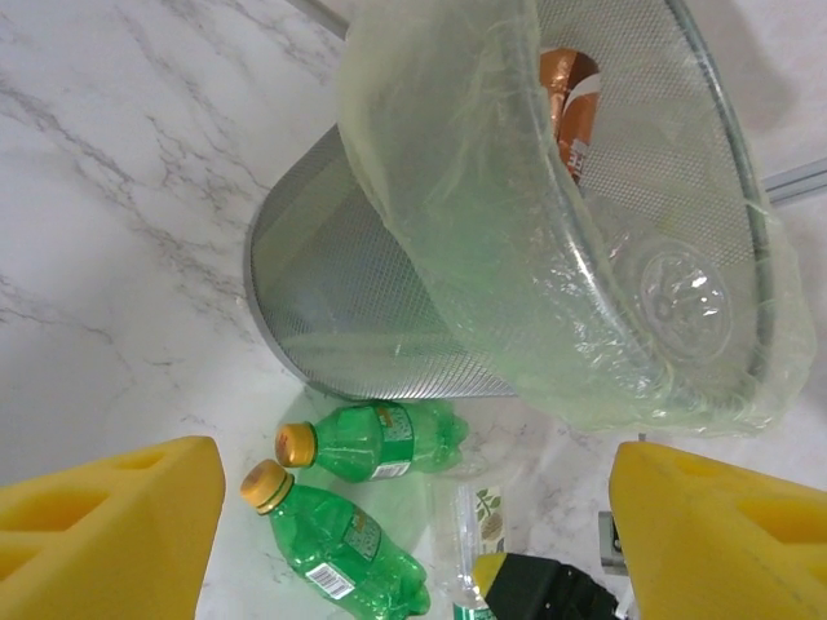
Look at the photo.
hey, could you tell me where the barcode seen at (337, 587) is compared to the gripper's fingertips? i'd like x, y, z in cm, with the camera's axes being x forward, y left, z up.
(23.6, 5.0, -15.4)
